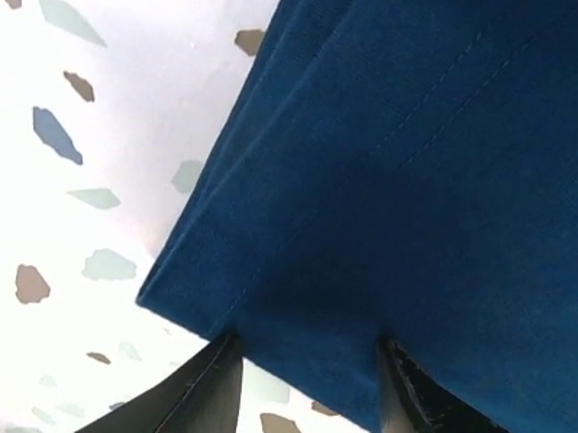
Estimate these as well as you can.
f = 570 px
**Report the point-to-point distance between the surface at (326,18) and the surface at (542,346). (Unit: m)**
0.098

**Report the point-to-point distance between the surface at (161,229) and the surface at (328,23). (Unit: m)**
0.071

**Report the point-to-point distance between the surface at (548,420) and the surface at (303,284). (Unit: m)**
0.080

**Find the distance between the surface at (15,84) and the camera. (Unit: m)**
0.139

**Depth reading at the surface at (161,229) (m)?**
0.150

